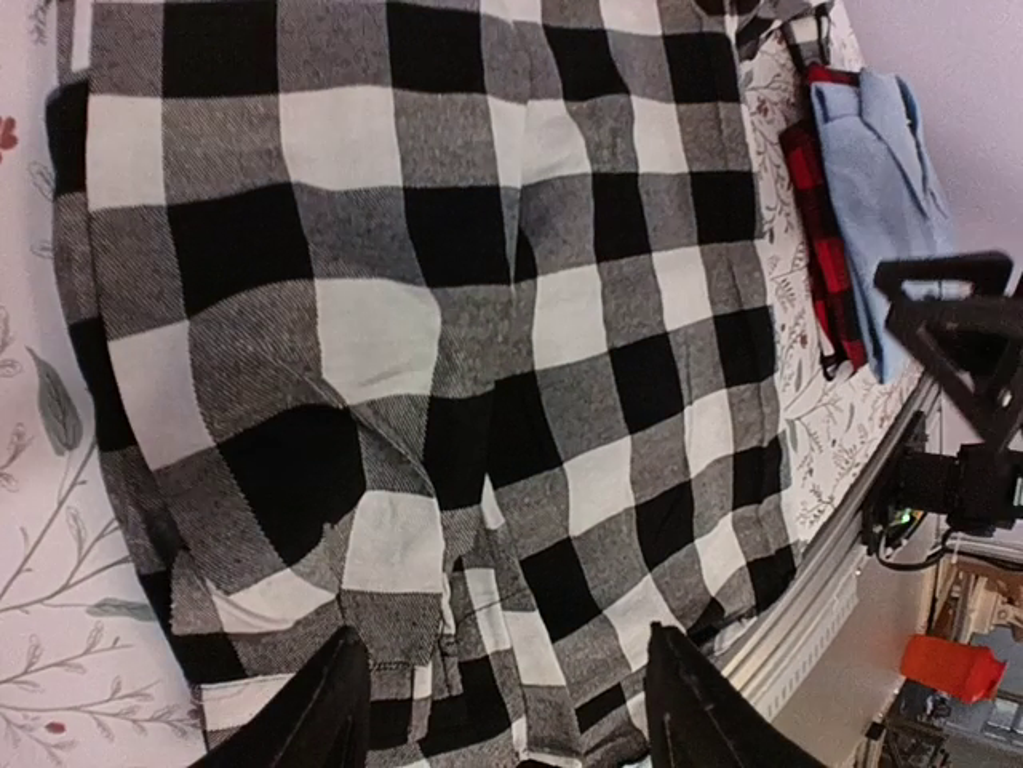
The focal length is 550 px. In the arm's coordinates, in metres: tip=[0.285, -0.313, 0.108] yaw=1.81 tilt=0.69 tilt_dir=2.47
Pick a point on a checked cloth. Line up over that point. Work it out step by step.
Checked cloth: pixel (402, 320)
Where the gripper would land: (363, 530)
Offset right in the image ≈ 0.009 m
Offset up in the image ≈ 0.066 m
Image right, in the arm's axes = (cos(yaw), sin(yaw)) = (cos(1.81), sin(1.81)) = (-0.237, 0.972)
Image up, in the arm's axes = (-sin(yaw), cos(yaw)) = (-0.972, -0.237)
Move = offset right × image right + offset up × image up = 0.009 × (-0.237, 0.972) + 0.066 × (-0.972, -0.237) = (-0.066, -0.007) m
Goal = tip + move = (0.285, -0.313) + (-0.066, -0.007) = (0.219, -0.320) m
Length of the move = √((-0.066)² + (-0.007)²) = 0.066 m
Lined up before moving (within 0.02 m)? 0.066 ≥ 0.02, so no
